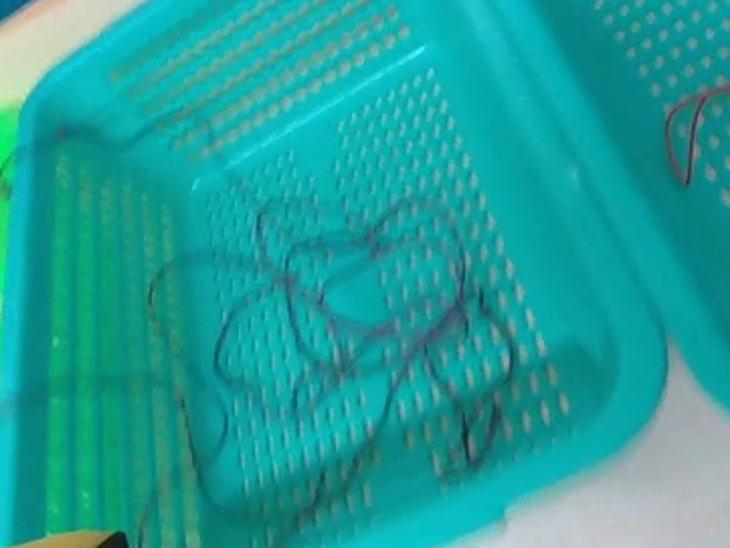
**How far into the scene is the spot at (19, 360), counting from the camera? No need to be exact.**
0.36 metres

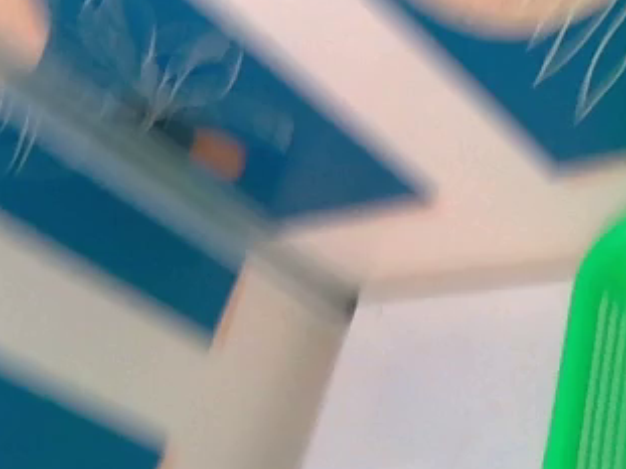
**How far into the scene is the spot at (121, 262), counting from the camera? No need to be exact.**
0.83 metres

